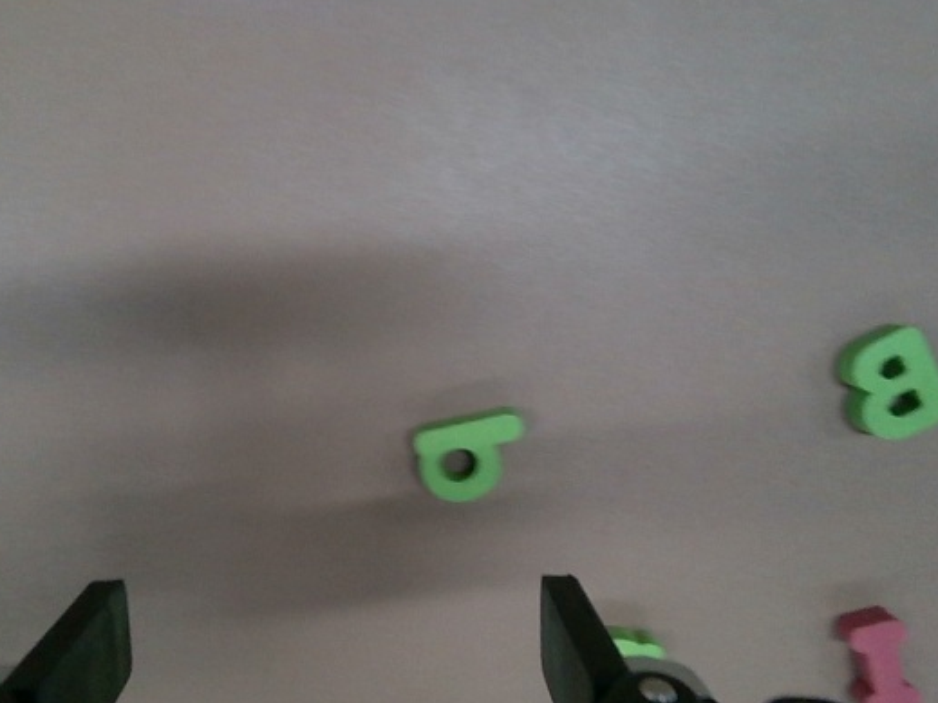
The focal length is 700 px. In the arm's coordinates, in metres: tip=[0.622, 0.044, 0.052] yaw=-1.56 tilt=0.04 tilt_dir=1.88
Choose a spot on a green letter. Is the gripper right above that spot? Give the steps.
Green letter: pixel (902, 398)
Where the gripper would land: (353, 499)
Gap right in the image ≈ 0.167 m
Gap up in the image ≈ 0.033 m
Image right, in the arm's axes = (cos(yaw), sin(yaw)) = (cos(-1.56), sin(-1.56)) = (0.011, -1.000)
Image up, in the arm's axes = (-sin(yaw), cos(yaw)) = (1.000, 0.011)
Move = gap right × image right + gap up × image up = 0.167 × (0.011, -1.000) + 0.033 × (1.000, 0.011) = (0.035, -0.167) m
New position = tip + move = (0.622, 0.044) + (0.035, -0.167) = (0.657, -0.123) m
Distance to move = √(0.035² + (-0.167)²) = 0.171 m
Lined up (within 0.02 m)? 0.171 ≥ 0.02, so no
